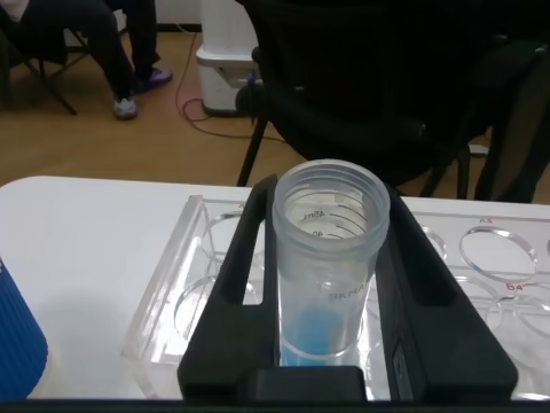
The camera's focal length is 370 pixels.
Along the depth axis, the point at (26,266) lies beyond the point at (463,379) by 0.17 meters.
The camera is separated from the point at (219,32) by 1.68 meters.
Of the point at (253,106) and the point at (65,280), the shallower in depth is the point at (65,280).
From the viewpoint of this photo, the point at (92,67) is 2.38 meters away.
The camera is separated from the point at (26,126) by 1.83 meters.
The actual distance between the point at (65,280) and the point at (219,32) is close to 1.68 meters.
